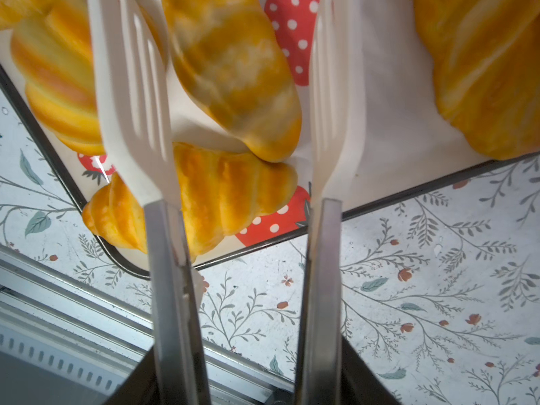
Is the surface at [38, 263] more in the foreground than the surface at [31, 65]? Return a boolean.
False

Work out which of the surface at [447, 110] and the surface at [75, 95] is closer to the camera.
surface at [75, 95]

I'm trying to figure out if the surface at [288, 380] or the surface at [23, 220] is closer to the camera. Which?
surface at [23, 220]

